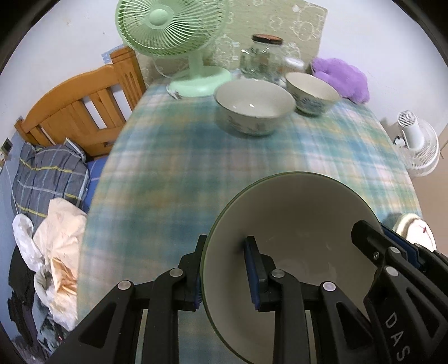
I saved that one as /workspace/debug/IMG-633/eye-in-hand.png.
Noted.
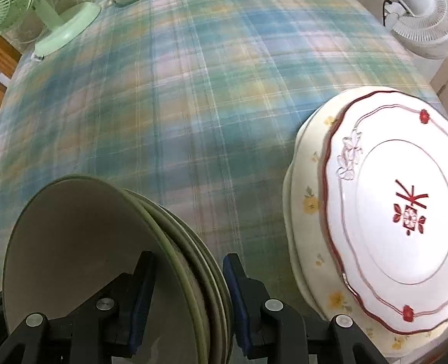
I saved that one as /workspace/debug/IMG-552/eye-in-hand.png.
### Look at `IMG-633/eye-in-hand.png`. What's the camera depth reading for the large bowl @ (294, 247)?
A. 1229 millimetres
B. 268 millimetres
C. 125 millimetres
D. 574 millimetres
C

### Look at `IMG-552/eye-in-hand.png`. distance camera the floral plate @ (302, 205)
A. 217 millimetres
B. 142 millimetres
B

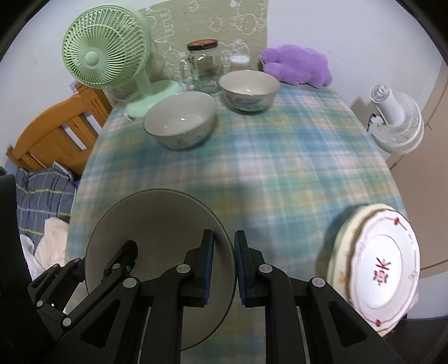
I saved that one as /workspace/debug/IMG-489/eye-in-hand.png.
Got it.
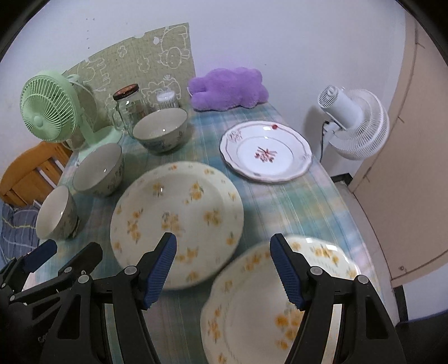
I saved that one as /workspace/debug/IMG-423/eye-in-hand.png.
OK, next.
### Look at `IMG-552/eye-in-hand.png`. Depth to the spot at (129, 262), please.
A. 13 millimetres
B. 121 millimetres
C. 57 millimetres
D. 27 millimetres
B

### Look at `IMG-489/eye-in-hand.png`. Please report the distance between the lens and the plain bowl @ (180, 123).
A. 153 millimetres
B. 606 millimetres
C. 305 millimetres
C

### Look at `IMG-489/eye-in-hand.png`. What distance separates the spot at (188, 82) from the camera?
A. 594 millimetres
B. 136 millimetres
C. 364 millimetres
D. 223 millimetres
C

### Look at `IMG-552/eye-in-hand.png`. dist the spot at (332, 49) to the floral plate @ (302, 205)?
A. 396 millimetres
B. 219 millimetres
B

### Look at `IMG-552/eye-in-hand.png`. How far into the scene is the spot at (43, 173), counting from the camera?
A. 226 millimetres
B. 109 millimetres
A

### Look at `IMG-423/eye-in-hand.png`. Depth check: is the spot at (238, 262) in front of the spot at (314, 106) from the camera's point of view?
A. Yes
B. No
A

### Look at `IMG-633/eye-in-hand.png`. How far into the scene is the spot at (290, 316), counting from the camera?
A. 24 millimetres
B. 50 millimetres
B

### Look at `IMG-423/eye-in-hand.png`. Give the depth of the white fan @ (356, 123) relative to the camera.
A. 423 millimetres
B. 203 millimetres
A

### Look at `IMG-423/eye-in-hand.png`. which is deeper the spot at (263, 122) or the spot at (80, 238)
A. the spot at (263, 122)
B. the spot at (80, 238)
A

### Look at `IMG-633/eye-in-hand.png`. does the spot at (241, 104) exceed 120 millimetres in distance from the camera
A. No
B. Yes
B

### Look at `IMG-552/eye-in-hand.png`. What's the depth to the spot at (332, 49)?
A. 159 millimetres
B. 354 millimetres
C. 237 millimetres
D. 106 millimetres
C

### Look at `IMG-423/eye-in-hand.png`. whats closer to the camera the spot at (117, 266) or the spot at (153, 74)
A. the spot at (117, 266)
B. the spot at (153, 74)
A

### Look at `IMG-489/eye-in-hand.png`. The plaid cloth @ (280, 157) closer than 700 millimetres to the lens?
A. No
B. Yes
B

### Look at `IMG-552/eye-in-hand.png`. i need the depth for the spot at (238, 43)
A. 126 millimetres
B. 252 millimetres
B

